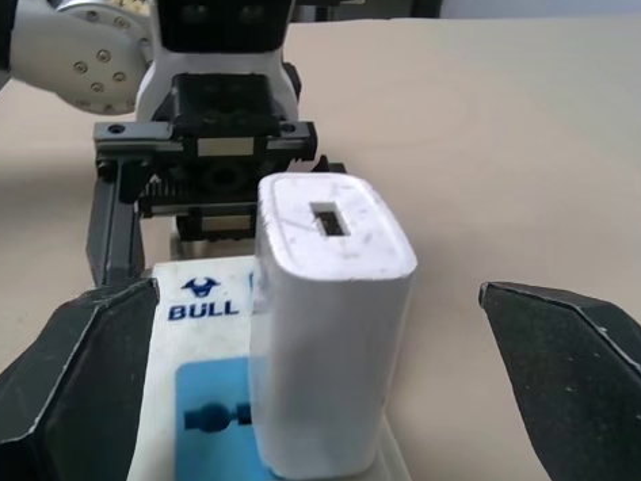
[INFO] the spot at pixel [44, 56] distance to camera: 23.0 cm
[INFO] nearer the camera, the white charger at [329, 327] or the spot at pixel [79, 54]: the white charger at [329, 327]
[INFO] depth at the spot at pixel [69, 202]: 26.0 cm
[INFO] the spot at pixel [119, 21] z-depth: 22.9 cm
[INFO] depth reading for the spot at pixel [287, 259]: 9.0 cm
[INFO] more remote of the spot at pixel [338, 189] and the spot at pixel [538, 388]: the spot at pixel [338, 189]
